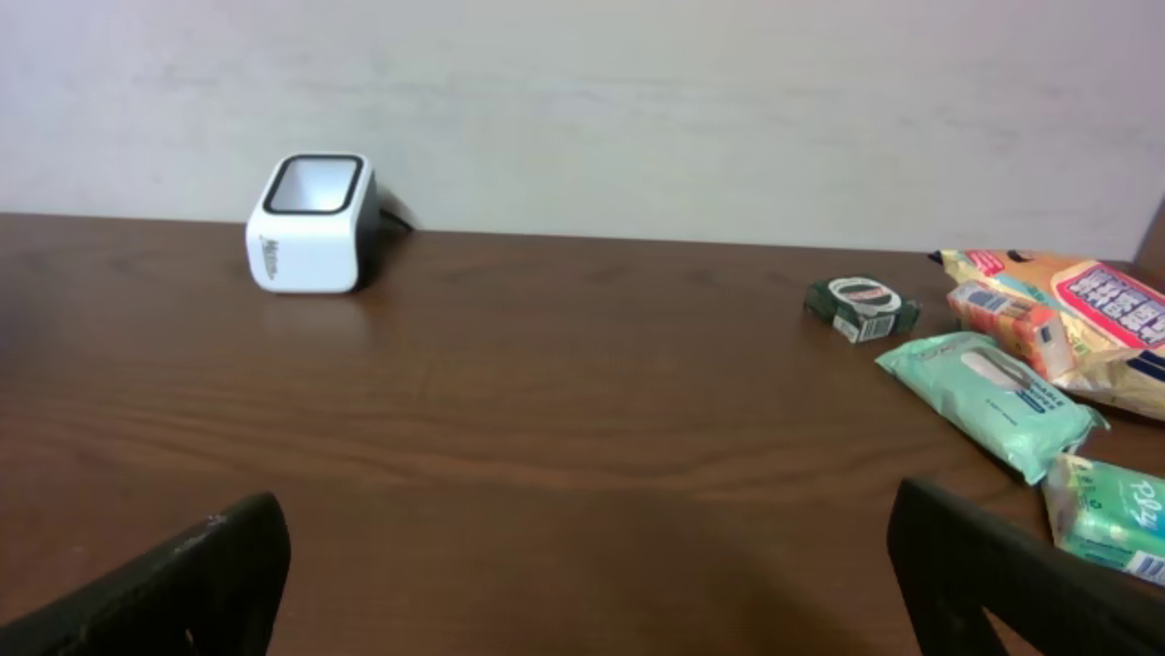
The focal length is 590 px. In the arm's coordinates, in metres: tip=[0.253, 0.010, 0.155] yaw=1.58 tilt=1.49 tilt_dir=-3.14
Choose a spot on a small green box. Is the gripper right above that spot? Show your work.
Small green box: pixel (856, 303)
Going straight down, the gripper lands: below the image
Offset right in the image ≈ 0.219 m
Offset up in the image ≈ 0.346 m
Image right, in the arm's axes = (cos(yaw), sin(yaw)) = (cos(1.58), sin(1.58)) = (-0.009, 1.000)
Image up, in the arm's axes = (-sin(yaw), cos(yaw)) = (-1.000, -0.009)
Move = offset right × image right + offset up × image up = 0.219 × (-0.009, 1.000) + 0.346 × (-1.000, -0.009) = (-0.348, 0.216) m
Goal = tip + move = (0.253, 0.010) + (-0.348, 0.216) = (-0.095, 0.226) m
Distance to move = √((-0.348)² + 0.216²) = 0.410 m
Lined up (within 0.02 m)? 0.410 ≥ 0.02, so no
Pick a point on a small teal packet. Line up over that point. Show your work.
Small teal packet: pixel (972, 381)
Going straight down, the gripper lands: below the image
Offset right in the image ≈ 0.253 m
Offset up in the image ≈ 0.244 m
Image right, in the arm's axes = (cos(yaw), sin(yaw)) = (cos(1.58), sin(1.58)) = (-0.009, 1.000)
Image up, in the arm's axes = (-sin(yaw), cos(yaw)) = (-1.000, -0.009)
Move = offset right × image right + offset up × image up = 0.253 × (-0.009, 1.000) + 0.244 × (-1.000, -0.009) = (-0.246, 0.251) m
Goal = tip + move = (0.253, 0.010) + (-0.246, 0.251) = (0.007, 0.261) m
Distance to move = √((-0.246)² + 0.251²) = 0.351 m
Lined up already (within 0.02 m)? 0.351 ≥ 0.02, so no
